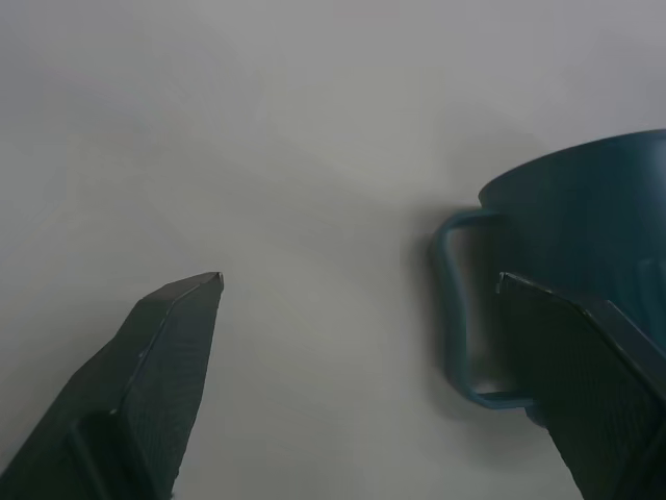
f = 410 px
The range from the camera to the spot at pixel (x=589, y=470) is 2.7 inches.
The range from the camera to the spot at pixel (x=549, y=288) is 3.2 inches.
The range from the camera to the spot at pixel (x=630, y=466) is 2.4 inches.
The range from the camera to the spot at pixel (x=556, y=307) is 3.0 inches.
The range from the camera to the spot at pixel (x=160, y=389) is 2.6 inches.
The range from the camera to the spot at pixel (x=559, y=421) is 2.9 inches.
